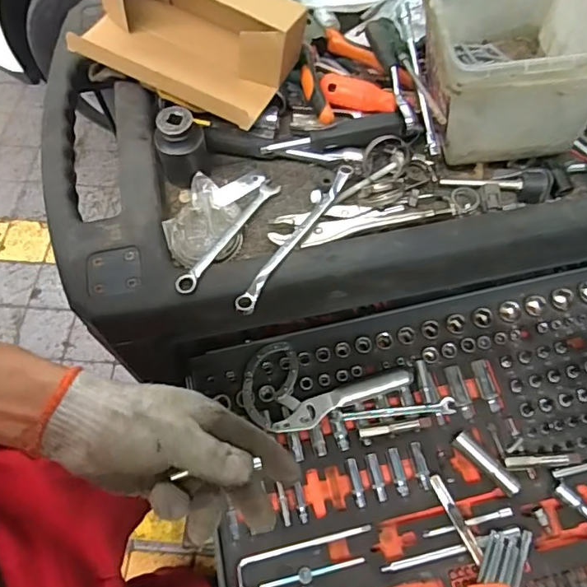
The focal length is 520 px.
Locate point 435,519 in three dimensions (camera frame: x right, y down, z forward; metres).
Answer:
(0.149, 0.237, 0.539)

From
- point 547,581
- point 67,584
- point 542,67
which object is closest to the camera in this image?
point 542,67

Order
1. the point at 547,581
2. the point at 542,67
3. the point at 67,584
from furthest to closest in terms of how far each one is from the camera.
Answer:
the point at 547,581
the point at 67,584
the point at 542,67

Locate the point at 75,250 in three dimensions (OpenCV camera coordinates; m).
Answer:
(-0.206, -0.040, 0.489)

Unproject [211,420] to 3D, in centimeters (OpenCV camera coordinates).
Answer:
(-6.1, 9.4, 38.6)

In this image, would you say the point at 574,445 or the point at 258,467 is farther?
the point at 574,445

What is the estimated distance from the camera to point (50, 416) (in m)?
0.352

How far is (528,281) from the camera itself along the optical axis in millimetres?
615

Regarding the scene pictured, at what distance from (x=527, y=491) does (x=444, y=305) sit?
21.8 centimetres

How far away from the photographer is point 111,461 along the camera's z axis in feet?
1.157

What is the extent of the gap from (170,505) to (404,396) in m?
0.324

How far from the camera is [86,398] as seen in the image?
0.357 meters

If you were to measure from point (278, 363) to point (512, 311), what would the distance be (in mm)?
288

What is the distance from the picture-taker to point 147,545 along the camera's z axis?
1.199 meters

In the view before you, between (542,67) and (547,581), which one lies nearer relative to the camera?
(542,67)

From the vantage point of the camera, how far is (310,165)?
0.551 meters

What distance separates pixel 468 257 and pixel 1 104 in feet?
6.132

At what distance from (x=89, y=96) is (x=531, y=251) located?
1546 mm

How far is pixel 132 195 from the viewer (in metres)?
0.530

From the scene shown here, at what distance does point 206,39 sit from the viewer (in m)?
0.553

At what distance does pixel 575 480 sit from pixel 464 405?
0.130 m

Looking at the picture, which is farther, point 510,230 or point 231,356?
point 231,356

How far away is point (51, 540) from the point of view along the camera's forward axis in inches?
18.16
